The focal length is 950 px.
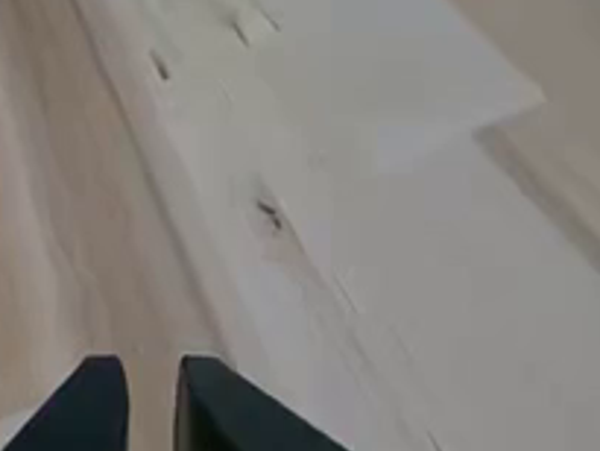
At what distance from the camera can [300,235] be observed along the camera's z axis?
0.242 metres

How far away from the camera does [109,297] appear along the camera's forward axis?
240 millimetres

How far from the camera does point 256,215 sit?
0.250m

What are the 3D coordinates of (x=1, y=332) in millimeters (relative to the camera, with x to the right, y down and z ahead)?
(-77, 28, 238)

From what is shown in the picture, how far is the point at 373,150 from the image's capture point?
0.844ft

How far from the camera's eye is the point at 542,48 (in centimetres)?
27.1

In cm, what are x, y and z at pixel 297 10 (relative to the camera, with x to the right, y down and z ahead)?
(-0.2, -6.7, 30.6)

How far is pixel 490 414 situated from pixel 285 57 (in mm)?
132

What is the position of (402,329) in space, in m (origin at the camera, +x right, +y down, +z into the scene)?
(0.021, 0.023, 0.218)

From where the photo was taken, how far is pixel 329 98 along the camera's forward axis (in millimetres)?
274

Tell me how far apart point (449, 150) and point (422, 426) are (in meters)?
0.078

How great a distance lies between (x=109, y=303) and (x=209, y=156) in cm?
5.4

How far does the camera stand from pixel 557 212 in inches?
9.16

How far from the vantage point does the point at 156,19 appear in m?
0.320

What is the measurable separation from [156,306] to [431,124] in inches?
3.33

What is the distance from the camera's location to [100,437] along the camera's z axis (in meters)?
0.082

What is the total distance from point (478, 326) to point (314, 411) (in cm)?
3.9

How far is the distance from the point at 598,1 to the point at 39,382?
0.582ft
